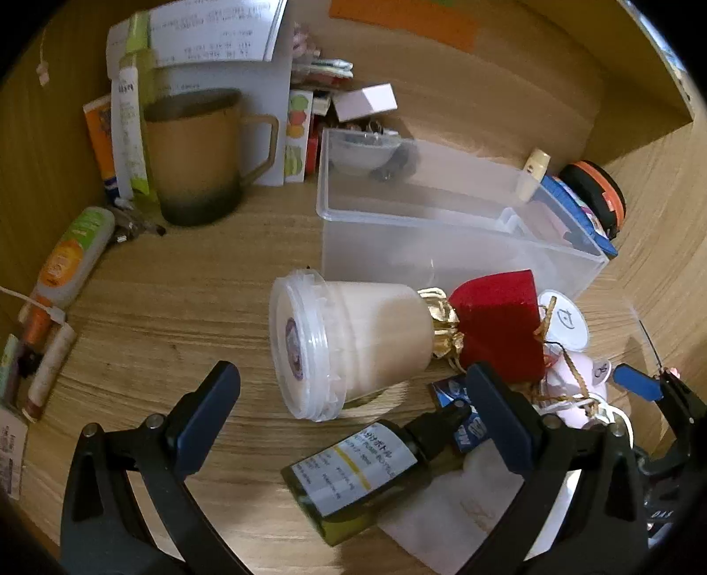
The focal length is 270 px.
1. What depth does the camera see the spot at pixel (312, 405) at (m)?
It's 0.096 metres away.
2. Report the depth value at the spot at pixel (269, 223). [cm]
That's 23.5 centimetres.
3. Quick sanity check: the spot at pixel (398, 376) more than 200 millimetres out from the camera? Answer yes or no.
no
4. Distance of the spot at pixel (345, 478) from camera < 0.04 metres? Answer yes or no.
no
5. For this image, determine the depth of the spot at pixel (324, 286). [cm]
Looks like 10.9 centimetres.
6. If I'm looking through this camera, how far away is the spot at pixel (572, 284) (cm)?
Close to 19.3 centimetres.
